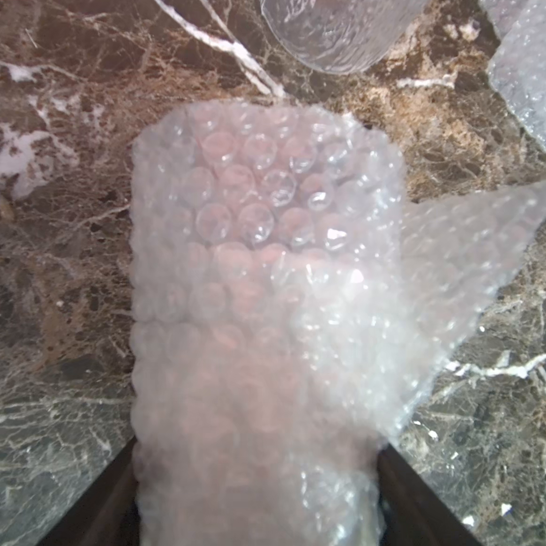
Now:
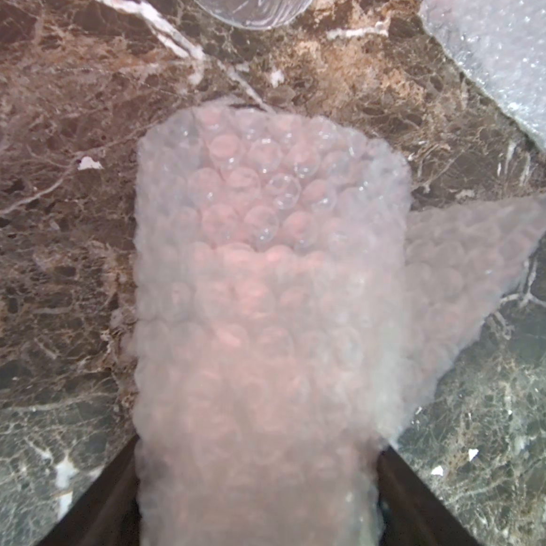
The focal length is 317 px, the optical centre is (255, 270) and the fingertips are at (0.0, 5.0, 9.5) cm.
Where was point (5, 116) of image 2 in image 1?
[108, 133]
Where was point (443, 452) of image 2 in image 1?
[476, 502]
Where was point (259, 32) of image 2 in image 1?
[335, 76]
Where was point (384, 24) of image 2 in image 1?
[451, 77]
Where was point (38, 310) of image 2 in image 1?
[115, 311]
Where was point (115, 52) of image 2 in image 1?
[207, 85]
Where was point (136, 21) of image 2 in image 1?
[228, 58]
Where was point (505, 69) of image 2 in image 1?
out of view
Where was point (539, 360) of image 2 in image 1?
out of view
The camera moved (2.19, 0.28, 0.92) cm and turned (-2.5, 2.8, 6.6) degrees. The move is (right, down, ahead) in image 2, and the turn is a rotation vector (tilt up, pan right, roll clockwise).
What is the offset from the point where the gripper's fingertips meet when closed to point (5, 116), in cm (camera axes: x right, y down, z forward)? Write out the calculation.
Same point in image 1: (108, 133)
Lens distortion: small
With the camera's turn undone = (108, 133) rotated by (2.5, -2.8, -6.6) degrees = (69, 132)
Shift in x = 69 − 5 = 64 px
Pixels from centre = 69 − 255 = -186 px
Depth = (focal length × move right − pixels from centre × move ahead) / shift = (317 × 2.19 − (-186) × 0.92) / 64 = (694.23 − (-171.12)) / 64 = 865.35 / 64 = 13.5 cm
Right of the camera ≈ -10.6 cm
Down from the camera ≈ -6.2 cm
From the fingertips = (right, down, depth) − fingertips = (-10.6, -6.2, 13.5) − (0.0, 5.0, 9.5) = (-10.6, -11.2, 4.0) cm
If I closed now, would that point be between the fingertips? no
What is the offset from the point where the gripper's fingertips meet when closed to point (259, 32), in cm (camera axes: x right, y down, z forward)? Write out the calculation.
Same point in image 1: (335, 76)
Lens distortion: small
With the camera's turn undone = (335, 76) rotated by (2.5, -2.8, -6.6) degrees = (297, 51)
Shift in x = 297 − 259 = 38 px
Pixels from centre = 297 − 255 = 42 px
Depth = (focal length × move right − pixels from centre × move ahead) / shift = (317 × 2.19 − 42 × 0.92) / 38 = (694.23 − 38.64) / 38 = 655.59 / 38 = 17.3 cm
Right of the camera ≈ 0.2 cm
Down from the camera ≈ -12.2 cm
From the fingertips = (right, down, depth) − fingertips = (0.2, -12.2, 17.3) − (0.0, 5.0, 9.5) = (0.2, -17.2, 7.8) cm
If I closed now, would that point be between the fingertips? no
